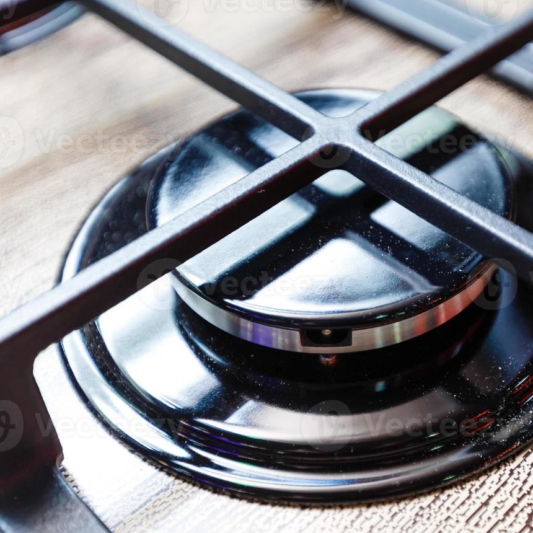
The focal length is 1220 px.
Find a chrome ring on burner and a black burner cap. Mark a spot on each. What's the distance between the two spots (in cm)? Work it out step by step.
Chrome ring on burner: pixel (356, 334), depth ≈ 23.3 cm
Black burner cap: pixel (331, 238), depth ≈ 24.5 cm
Gap in the image plane ≈ 2.0 cm
Depth gap = 24.5 - 23.3 = 1.2 cm
Straight-line distance = √(gap in the image plane² + depth gap²) = √(2.0² + 1.2²) = 2.3 cm
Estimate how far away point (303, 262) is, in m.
0.239
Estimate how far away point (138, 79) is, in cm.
31.9
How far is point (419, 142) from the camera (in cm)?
27.2
